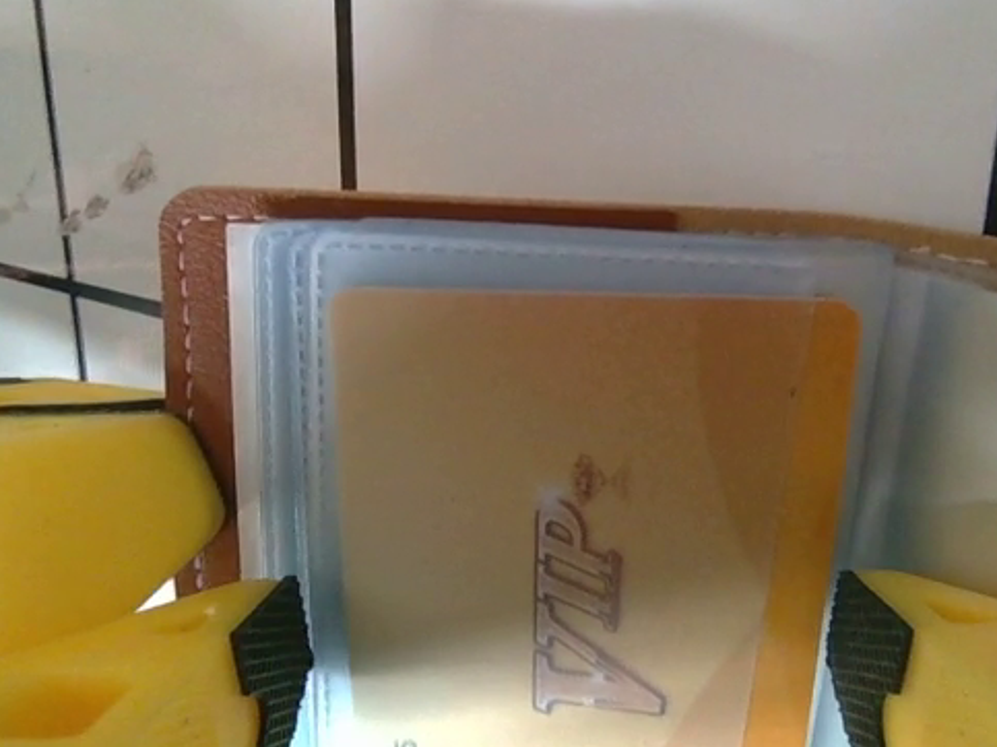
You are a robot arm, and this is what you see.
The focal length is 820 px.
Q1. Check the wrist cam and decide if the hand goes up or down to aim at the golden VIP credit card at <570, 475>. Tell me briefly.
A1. I'd say up.

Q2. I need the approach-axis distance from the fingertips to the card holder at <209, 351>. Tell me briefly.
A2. It's 1.3 cm.

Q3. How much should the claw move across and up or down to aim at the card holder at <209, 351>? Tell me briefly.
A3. You'd go 4.1 cm to the left and 2.8 cm up.

